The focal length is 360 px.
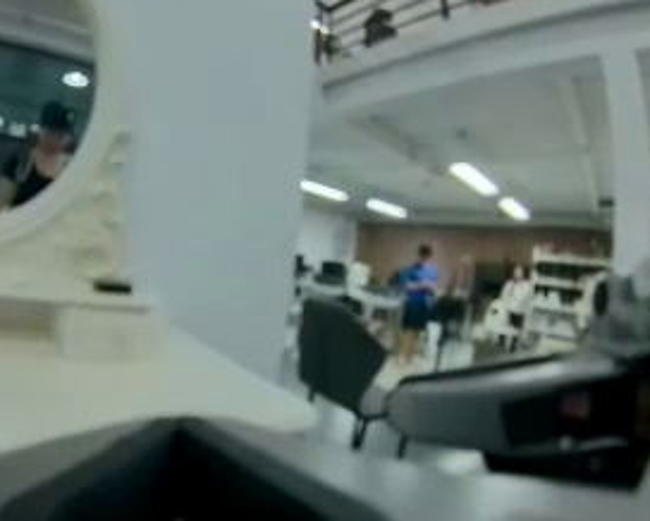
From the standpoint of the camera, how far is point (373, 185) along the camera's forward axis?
16.793ft

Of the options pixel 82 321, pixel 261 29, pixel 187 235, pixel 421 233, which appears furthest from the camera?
pixel 421 233

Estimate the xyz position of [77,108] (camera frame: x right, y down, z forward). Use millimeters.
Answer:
(-464, -309, 555)

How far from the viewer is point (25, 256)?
1.581 ft

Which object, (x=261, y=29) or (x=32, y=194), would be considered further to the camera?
(x=261, y=29)

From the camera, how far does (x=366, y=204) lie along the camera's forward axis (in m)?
5.280

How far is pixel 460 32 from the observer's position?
2.660m

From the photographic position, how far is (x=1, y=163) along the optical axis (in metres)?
0.452

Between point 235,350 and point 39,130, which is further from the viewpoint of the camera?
point 235,350

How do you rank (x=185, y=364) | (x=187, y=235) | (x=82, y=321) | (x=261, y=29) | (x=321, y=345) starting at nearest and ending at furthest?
(x=82, y=321), (x=185, y=364), (x=187, y=235), (x=261, y=29), (x=321, y=345)

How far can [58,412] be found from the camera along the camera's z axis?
28.8 centimetres

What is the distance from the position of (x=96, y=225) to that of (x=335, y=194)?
181.46 inches

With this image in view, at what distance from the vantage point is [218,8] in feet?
2.625

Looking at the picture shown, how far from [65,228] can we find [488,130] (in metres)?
4.279

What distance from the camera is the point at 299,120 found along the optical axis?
1.075 meters

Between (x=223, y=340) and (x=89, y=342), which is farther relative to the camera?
(x=223, y=340)

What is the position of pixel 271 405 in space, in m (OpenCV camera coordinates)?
(-0.063, 0.195, 0.474)

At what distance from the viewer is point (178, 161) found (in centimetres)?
75.7

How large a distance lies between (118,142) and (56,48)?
24.4cm

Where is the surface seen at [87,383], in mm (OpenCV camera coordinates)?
(-283, 164, 372)

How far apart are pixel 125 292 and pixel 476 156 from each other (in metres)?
5.056

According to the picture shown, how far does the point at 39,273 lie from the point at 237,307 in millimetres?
523

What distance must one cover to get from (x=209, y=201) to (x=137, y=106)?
286mm
